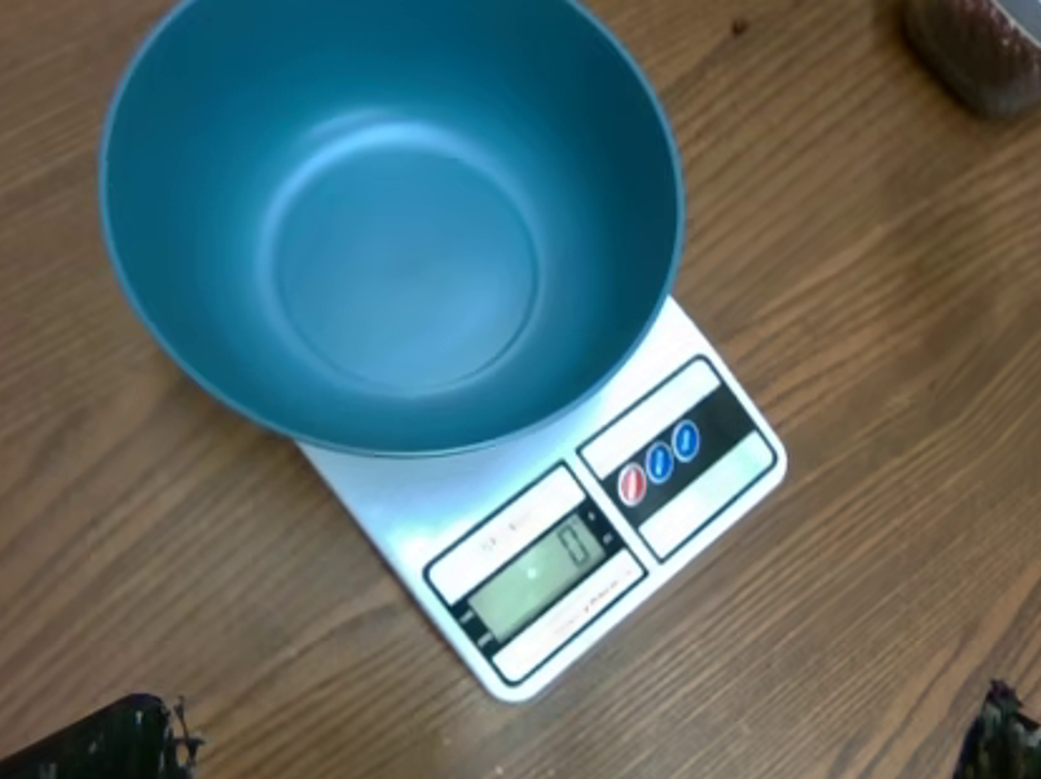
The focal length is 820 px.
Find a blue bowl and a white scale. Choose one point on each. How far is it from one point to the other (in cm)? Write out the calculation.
Blue bowl: at (393, 167), depth ≈ 30.3 cm
White scale: at (534, 531), depth ≈ 30.5 cm
Difference in the image plane ≈ 14.5 cm
Depth difference = 30.5 - 30.3 = 0.2 cm
Total distance = sqrt(difference in the image plane^2 + depth difference^2) = sqrt(14.5^2 + 0.2^2) = 14.5 cm
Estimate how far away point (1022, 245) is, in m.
0.397
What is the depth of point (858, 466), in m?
0.356
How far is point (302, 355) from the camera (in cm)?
28.2
